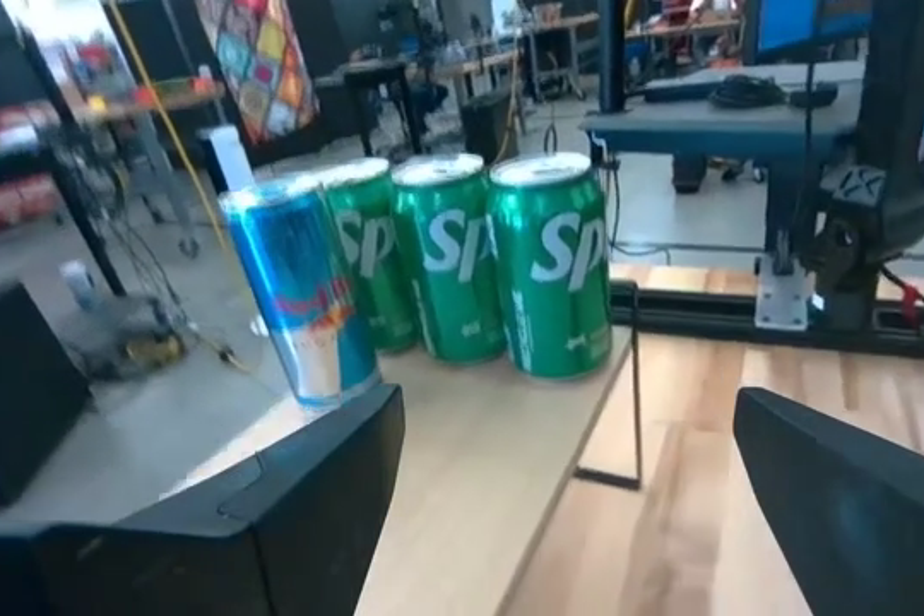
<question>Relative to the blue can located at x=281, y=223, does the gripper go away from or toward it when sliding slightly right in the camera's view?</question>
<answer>away from</answer>
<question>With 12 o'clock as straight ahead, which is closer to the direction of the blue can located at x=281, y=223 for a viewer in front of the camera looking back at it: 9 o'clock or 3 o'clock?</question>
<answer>3 o'clock</answer>
